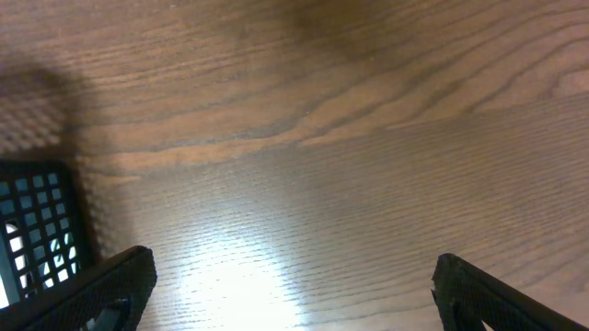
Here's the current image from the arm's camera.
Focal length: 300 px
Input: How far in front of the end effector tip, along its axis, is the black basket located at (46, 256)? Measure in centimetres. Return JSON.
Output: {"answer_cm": 9.5}
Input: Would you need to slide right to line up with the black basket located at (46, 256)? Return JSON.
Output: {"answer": false}
